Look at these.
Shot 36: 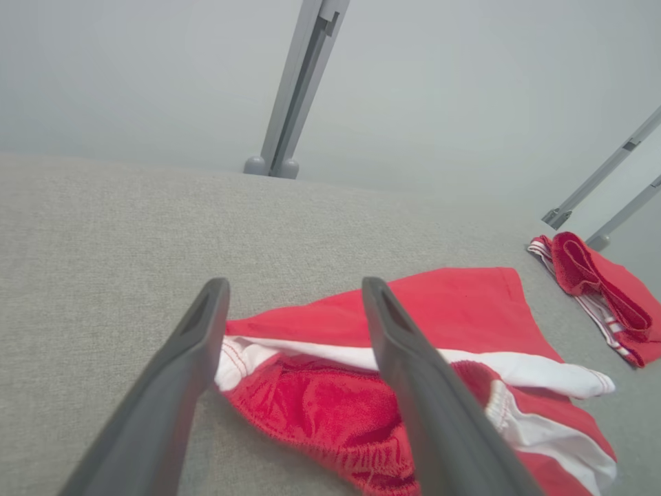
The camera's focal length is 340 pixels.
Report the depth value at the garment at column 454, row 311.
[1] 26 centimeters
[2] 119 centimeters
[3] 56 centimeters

[1] 26 centimeters

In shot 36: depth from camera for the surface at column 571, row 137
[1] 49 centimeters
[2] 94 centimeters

[2] 94 centimeters

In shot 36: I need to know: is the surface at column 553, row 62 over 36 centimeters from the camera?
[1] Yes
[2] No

[1] Yes

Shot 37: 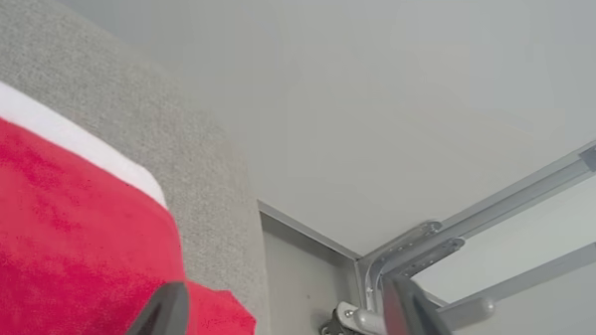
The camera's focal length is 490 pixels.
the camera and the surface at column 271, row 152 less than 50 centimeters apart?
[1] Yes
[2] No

[2] No

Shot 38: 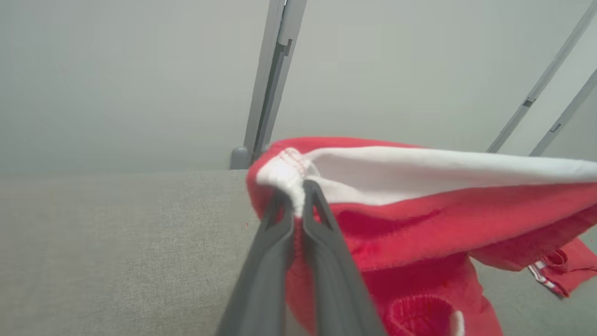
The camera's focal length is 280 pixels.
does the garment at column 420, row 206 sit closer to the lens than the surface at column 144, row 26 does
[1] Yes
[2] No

[1] Yes

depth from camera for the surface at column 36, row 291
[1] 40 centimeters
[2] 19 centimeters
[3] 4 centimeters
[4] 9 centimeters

[2] 19 centimeters

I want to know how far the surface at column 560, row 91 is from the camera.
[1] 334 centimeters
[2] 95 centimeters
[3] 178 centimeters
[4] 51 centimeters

[2] 95 centimeters

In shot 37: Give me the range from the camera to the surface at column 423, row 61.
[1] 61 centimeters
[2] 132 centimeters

[1] 61 centimeters

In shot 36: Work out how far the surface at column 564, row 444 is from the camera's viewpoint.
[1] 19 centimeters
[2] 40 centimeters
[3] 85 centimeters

[1] 19 centimeters

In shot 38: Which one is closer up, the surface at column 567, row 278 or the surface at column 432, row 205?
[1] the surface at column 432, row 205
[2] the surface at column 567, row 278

[1] the surface at column 432, row 205

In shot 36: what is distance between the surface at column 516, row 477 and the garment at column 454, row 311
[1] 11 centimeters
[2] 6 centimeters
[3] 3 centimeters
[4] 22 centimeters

[4] 22 centimeters

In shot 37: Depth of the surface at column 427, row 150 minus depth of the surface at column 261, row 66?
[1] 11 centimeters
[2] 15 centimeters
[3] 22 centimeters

[1] 11 centimeters

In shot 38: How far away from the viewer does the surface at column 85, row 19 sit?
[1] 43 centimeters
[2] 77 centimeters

[1] 43 centimeters

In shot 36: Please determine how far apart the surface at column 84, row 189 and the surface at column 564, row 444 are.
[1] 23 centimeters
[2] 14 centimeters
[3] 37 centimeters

[3] 37 centimeters

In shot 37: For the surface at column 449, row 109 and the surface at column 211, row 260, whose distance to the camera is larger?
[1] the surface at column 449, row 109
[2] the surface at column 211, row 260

[1] the surface at column 449, row 109

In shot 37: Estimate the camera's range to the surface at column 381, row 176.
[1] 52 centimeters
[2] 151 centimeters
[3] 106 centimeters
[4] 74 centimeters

[4] 74 centimeters

